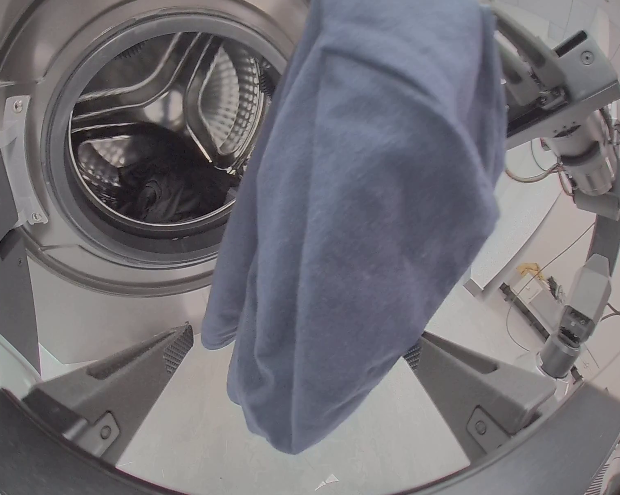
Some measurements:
<question>Find the depth of the spot at pixel 121,142.
A. 0.08 m B. 0.60 m C. 0.15 m D. 0.30 m</question>
<answer>D. 0.30 m</answer>
<question>How do the spot at pixel 140,197 and the spot at pixel 236,32 compare, which is closer to the camera?
A. the spot at pixel 236,32 B. the spot at pixel 140,197</question>
<answer>A. the spot at pixel 236,32</answer>
<question>Which of the spot at pixel 226,99 and the spot at pixel 148,171 is at the greater distance from the camera?
A. the spot at pixel 148,171 B. the spot at pixel 226,99</question>
<answer>B. the spot at pixel 226,99</answer>
<question>Find the distance between the spot at pixel 185,118 and the camera.
A. 0.36 m B. 0.59 m C. 0.95 m</question>
<answer>A. 0.36 m</answer>
<question>Looking at this photo, what's the depth of the spot at pixel 253,87?
A. 0.43 m B. 0.30 m</question>
<answer>A. 0.43 m</answer>
